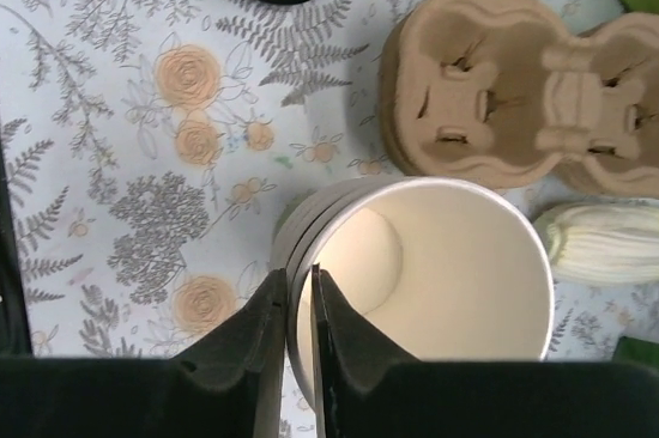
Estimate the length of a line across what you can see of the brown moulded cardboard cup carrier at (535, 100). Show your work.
Real size ≈ 9.8 cm
Opposite edges: (530, 182), (541, 4)
Size in pixels = √((541 − 530)² + (182 − 4)²) = 178 px
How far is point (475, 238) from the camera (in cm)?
17.4
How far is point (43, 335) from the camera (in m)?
0.29
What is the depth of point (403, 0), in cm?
31.5
